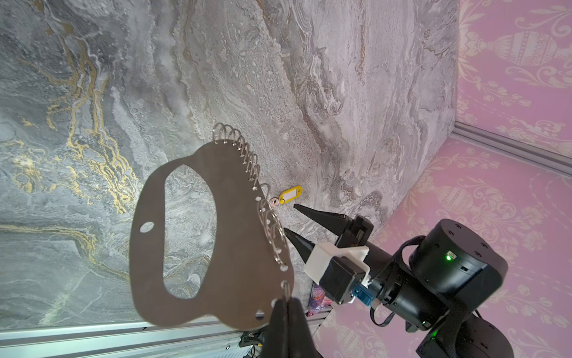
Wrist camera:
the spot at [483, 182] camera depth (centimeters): 68.5
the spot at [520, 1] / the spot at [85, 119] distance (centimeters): 66.0
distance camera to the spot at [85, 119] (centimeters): 18.3
